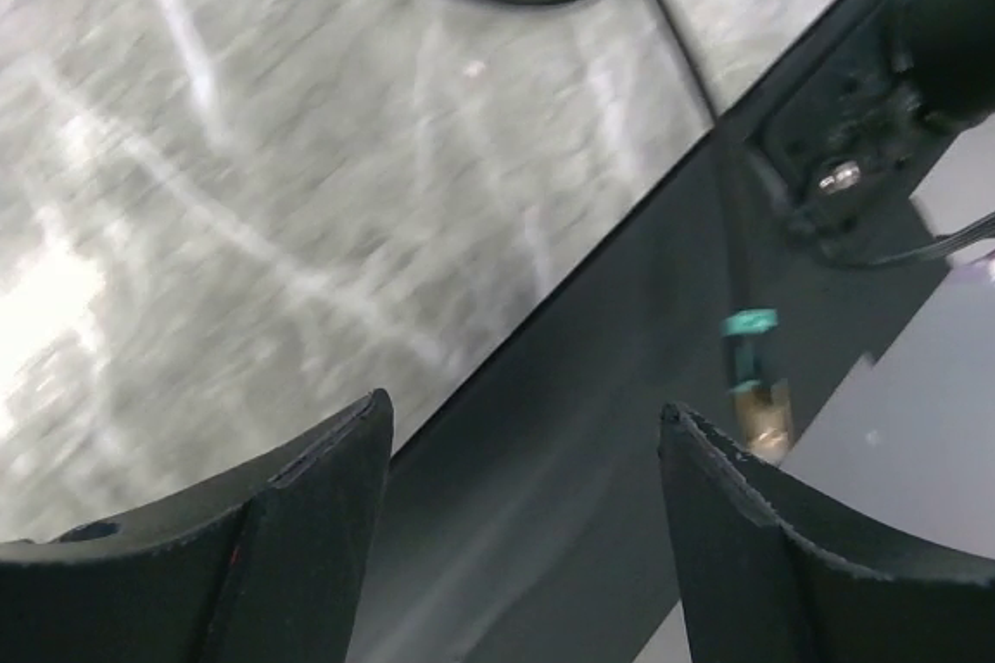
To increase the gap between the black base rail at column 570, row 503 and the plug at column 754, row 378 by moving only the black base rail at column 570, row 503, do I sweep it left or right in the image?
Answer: left
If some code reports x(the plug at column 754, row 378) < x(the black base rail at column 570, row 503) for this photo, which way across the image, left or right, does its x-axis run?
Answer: left
